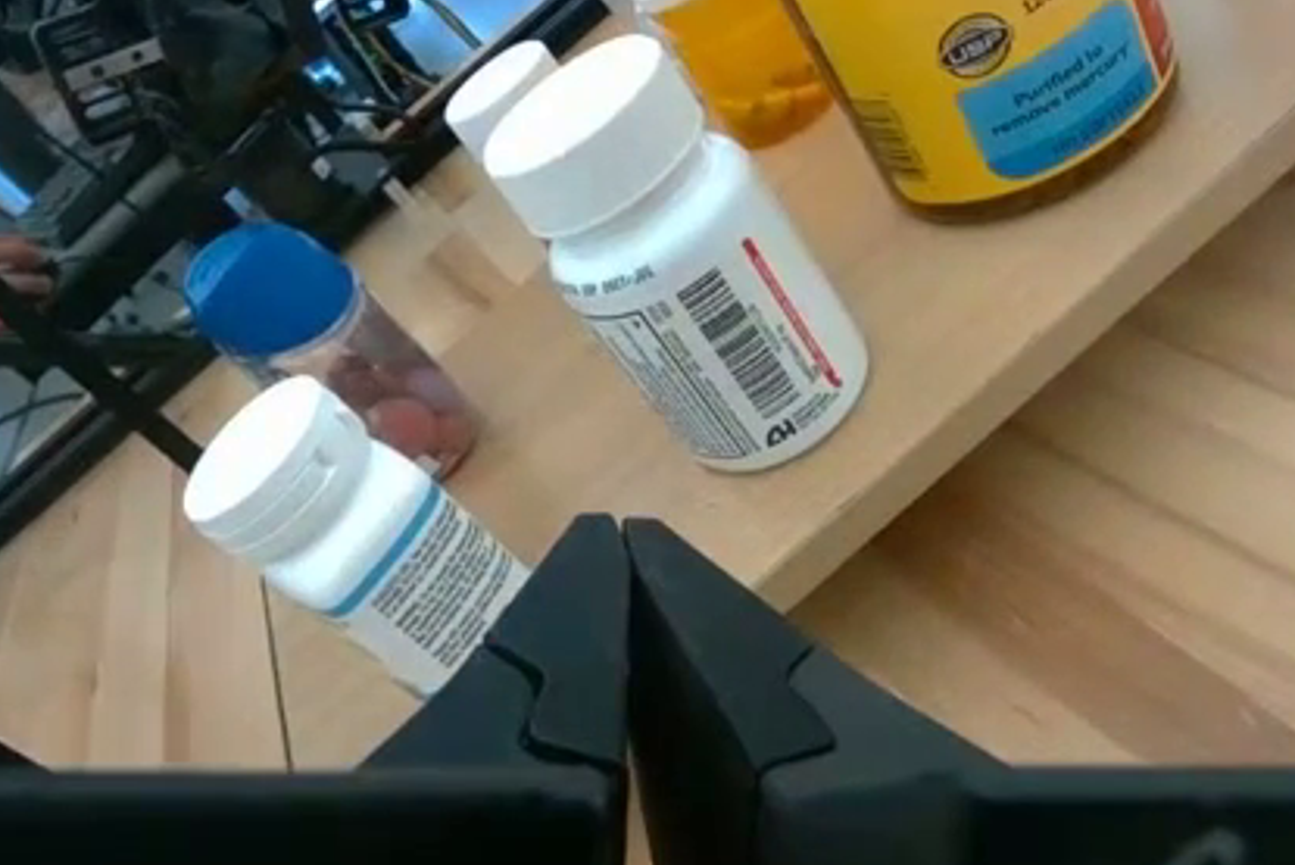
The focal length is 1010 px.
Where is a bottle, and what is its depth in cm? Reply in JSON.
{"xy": [688, 279], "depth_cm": 21.1}
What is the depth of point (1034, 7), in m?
0.216
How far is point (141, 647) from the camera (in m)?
0.483
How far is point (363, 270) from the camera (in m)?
0.654
